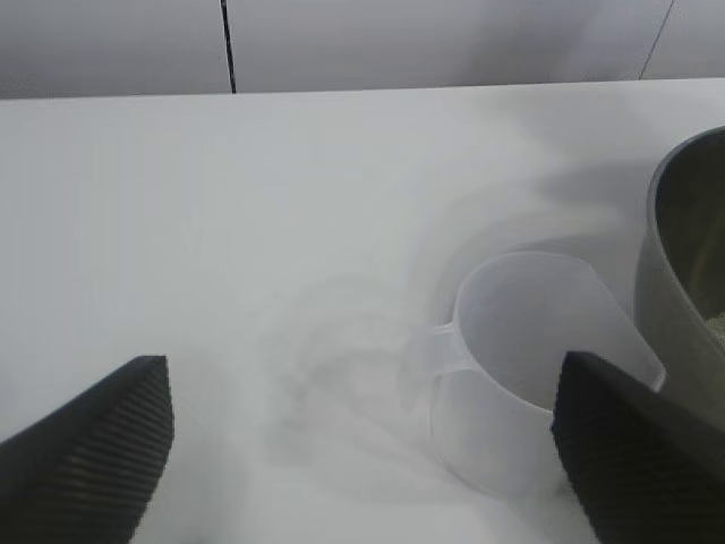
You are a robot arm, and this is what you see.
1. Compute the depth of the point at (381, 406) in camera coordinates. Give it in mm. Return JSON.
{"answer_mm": 261}
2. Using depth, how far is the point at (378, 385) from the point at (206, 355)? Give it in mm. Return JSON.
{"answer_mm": 82}
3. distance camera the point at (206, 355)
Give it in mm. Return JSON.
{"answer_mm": 275}
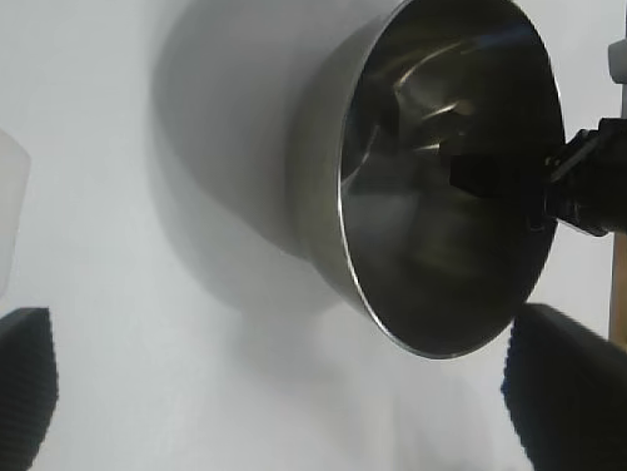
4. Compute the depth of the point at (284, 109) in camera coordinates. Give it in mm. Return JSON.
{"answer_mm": 403}
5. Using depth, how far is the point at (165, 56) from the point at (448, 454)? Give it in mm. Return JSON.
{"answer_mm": 395}
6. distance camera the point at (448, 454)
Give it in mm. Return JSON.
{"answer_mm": 553}
